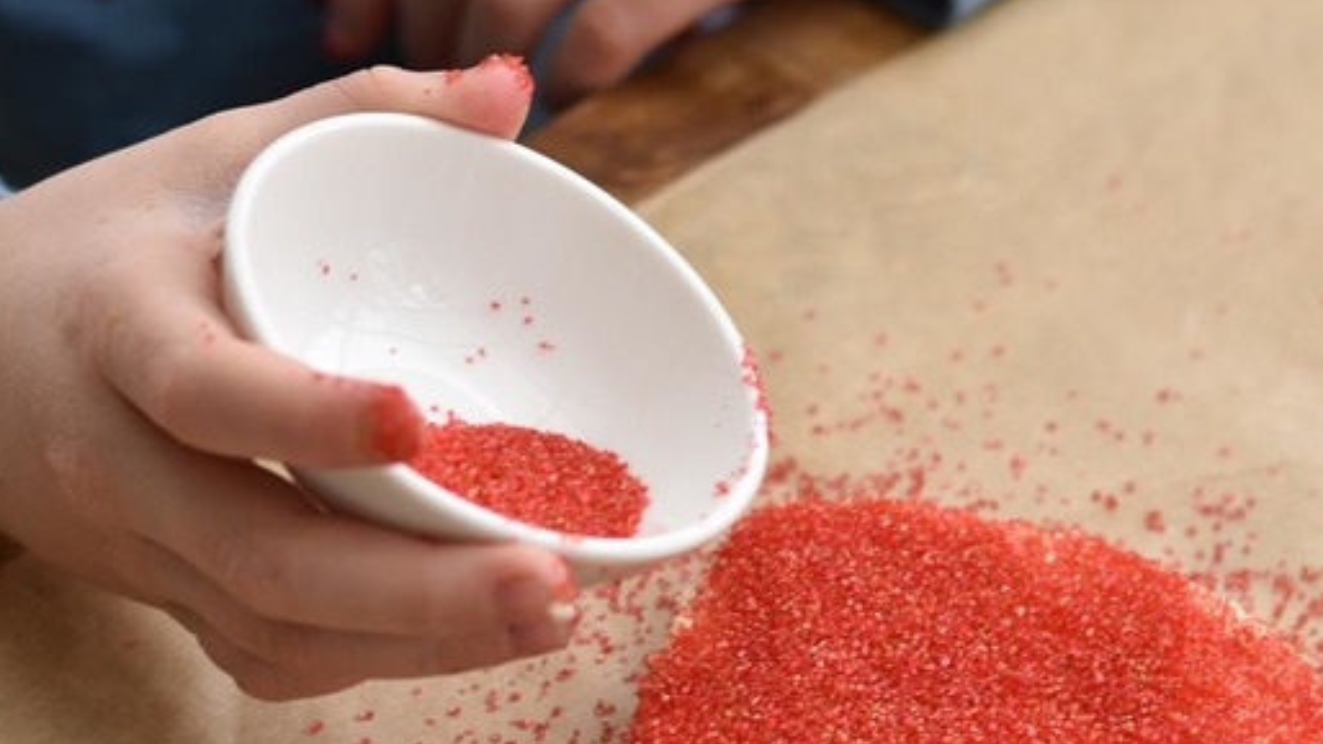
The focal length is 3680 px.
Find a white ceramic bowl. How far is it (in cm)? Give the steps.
Location: (498, 325)
Edge pixels: (245, 171), (760, 485)
Size in the image = sqrt((760 - 245)^2 + (485 - 171)^2) = 603 px
Physical size: about 7.0 cm
Depth = focal length * physical size / size in the image = 3680 * 7.0 / 603 = 42.7 cm
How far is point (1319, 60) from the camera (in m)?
0.545
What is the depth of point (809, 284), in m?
0.504
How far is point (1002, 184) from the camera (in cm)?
52.3
